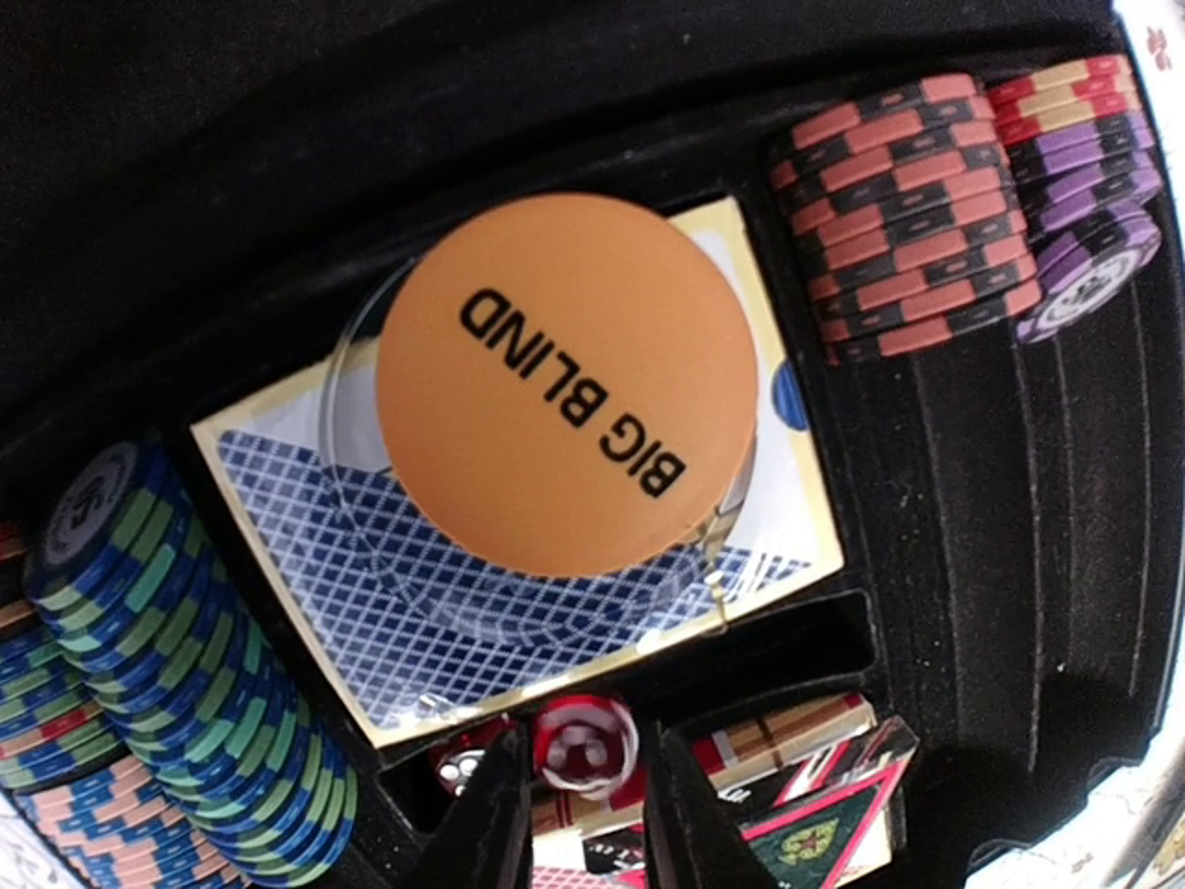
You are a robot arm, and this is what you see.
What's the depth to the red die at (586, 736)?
102 mm.
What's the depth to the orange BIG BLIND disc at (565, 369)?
76 mm.
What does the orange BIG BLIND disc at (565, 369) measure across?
48 mm.
